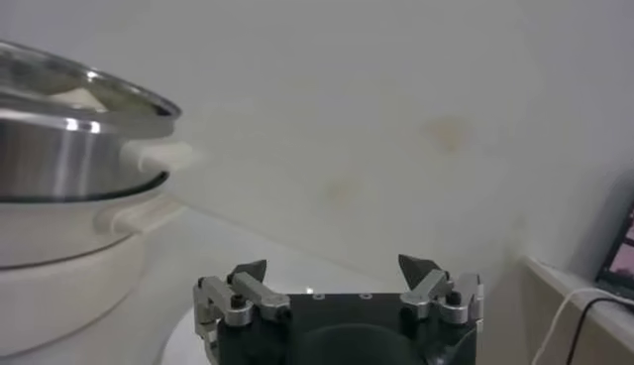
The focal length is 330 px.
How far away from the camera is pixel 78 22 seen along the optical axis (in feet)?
2.01

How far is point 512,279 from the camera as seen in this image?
675mm

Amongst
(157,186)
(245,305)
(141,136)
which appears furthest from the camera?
(157,186)

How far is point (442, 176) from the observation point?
0.64m

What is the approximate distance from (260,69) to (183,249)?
35.1 cm

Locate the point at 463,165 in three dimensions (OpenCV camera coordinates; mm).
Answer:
(279, -45, 631)

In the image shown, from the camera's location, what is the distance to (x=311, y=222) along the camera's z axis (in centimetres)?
67.2

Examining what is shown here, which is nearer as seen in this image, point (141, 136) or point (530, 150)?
point (141, 136)

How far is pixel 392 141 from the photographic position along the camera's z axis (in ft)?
2.07

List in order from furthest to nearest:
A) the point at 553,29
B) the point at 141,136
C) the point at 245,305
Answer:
the point at 553,29 > the point at 141,136 > the point at 245,305

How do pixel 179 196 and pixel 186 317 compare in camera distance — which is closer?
pixel 186 317

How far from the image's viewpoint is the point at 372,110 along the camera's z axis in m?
0.62

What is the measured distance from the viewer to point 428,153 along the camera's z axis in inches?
24.81

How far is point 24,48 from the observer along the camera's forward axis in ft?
1.32

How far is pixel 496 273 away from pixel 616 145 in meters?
0.33

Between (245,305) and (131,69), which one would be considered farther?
(131,69)

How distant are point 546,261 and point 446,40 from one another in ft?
1.59

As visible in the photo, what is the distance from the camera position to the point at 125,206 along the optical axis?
0.940ft

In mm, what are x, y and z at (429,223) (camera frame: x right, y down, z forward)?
(222, 71, 659)

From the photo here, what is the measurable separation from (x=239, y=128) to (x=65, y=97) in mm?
299

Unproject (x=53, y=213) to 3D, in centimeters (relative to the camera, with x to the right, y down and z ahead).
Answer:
(-20.0, 1.9, 24.3)

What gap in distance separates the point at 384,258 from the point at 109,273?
50.4 centimetres

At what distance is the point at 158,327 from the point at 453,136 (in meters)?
0.57
